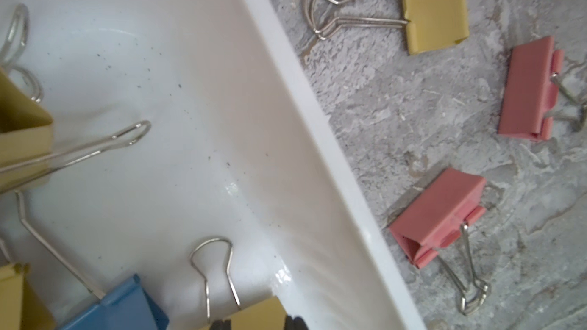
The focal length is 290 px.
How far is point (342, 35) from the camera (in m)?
0.137
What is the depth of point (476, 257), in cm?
17.4
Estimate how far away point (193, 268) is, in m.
0.122
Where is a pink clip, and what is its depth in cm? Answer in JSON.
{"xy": [427, 230], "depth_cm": 14.4}
